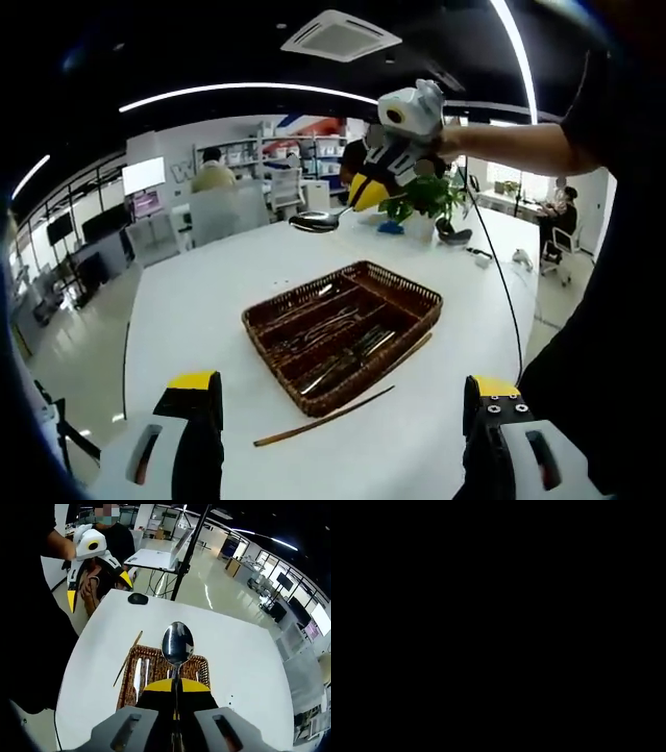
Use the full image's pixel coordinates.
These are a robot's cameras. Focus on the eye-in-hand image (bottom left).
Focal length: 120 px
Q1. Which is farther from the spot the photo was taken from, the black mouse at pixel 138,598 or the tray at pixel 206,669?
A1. the black mouse

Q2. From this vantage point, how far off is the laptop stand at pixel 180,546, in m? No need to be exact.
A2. 0.52 meters

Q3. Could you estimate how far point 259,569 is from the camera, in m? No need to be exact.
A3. 3.52 meters

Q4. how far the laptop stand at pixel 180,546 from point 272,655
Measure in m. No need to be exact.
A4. 0.89 meters

